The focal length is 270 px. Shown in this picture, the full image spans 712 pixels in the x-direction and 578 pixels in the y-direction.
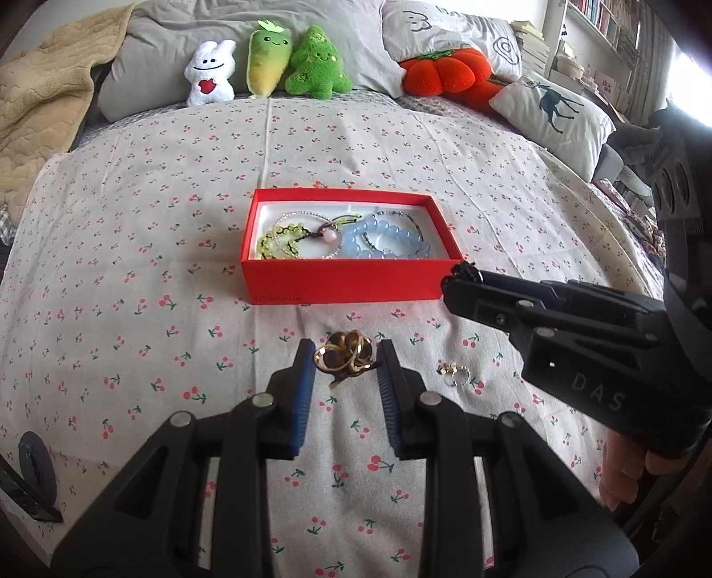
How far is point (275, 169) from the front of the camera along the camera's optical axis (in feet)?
1.118

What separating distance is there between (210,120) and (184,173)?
0.398ft

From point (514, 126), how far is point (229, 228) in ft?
2.797

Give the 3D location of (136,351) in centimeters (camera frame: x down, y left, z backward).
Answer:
(5.9, 17.1, -17.2)

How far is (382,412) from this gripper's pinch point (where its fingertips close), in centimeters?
8.3

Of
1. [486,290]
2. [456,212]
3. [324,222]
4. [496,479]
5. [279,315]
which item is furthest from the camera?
[456,212]

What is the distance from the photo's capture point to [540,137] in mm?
568

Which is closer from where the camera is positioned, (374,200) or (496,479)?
(496,479)

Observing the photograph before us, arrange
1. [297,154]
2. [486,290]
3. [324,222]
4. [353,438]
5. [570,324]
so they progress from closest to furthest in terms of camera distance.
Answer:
[570,324]
[486,290]
[353,438]
[324,222]
[297,154]

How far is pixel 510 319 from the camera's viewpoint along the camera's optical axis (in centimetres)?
10.0

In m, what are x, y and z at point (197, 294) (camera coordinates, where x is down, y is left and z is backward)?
(0.013, 0.127, -0.214)

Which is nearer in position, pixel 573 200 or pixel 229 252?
pixel 229 252

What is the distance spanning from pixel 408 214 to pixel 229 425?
0.803 feet

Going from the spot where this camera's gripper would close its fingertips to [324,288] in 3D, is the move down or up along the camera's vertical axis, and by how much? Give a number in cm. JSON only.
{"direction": "up", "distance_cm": 2.8}

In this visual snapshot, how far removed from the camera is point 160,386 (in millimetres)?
162

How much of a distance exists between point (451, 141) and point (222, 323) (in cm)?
50.0

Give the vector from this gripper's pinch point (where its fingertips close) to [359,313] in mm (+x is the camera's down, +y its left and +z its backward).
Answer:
(-6, -14, -100)

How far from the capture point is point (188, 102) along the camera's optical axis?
44.6cm

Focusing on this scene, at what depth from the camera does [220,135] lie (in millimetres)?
359

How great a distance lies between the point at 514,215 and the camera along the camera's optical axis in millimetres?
364

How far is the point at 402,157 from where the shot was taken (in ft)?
1.331

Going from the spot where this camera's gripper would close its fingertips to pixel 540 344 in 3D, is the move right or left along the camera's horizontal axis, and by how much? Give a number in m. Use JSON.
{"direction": "right", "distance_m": 0.062}

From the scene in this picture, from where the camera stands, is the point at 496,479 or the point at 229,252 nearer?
the point at 496,479

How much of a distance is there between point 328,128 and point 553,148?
0.666m

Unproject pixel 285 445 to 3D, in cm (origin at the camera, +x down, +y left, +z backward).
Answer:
(4.6, 1.6, -6.5)

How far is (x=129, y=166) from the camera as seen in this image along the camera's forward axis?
31.5 cm

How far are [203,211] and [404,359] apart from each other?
0.261 meters
